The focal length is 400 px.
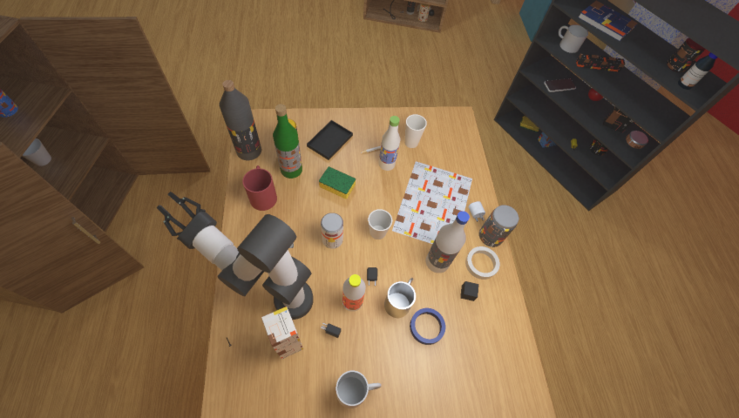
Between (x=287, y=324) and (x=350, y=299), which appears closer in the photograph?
(x=287, y=324)

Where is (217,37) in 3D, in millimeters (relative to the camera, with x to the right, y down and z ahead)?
(-982, -1106, 2596)

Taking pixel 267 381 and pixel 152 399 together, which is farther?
pixel 152 399

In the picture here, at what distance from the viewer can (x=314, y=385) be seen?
1.064 m

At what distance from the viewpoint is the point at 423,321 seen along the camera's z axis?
116.6cm

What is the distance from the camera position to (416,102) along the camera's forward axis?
243.5cm

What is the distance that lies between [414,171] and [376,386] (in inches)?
28.71

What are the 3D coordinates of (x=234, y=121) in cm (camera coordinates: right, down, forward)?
(-41.1, -26.7, 122.6)

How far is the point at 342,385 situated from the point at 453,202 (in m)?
0.681

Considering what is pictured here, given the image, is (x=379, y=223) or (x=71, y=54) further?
(x=71, y=54)

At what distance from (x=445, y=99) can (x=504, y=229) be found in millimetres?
1469

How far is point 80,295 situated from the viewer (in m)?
1.689

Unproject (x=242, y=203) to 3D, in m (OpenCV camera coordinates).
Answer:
(-0.415, -0.019, 1.317)

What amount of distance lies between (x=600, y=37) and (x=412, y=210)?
1.112 m

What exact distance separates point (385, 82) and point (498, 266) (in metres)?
1.616

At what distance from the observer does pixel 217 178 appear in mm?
2077

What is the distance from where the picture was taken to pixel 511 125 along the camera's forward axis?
2.379 metres

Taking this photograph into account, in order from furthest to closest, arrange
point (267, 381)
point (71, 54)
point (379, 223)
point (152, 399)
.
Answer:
point (152, 399) > point (71, 54) > point (379, 223) > point (267, 381)

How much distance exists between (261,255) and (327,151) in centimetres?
70.8

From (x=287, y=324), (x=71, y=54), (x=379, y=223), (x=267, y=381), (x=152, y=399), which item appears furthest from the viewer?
(x=152, y=399)

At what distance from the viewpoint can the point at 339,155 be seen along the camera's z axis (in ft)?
4.719

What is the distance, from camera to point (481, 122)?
7.842ft

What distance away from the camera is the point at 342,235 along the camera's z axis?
1.215m
